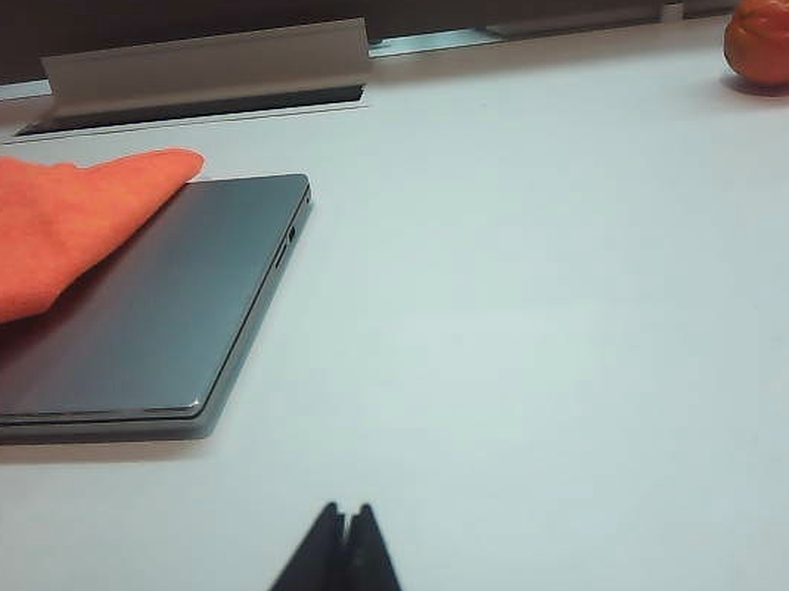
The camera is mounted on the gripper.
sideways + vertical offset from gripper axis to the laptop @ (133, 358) The gripper should go 13.2 cm left and 12.7 cm down.
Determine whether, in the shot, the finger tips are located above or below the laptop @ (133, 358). The finger tips appear below the laptop @ (133, 358) in the shot.
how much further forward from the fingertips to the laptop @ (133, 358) 19.3 cm along the approach axis.
